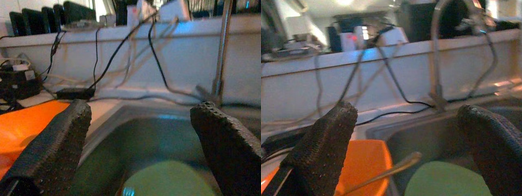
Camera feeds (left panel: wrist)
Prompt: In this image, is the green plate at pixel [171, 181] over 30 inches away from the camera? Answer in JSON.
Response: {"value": false}

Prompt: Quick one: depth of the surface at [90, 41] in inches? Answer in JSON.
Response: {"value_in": 22.1}

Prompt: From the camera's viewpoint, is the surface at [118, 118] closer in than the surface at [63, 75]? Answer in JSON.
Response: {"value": true}

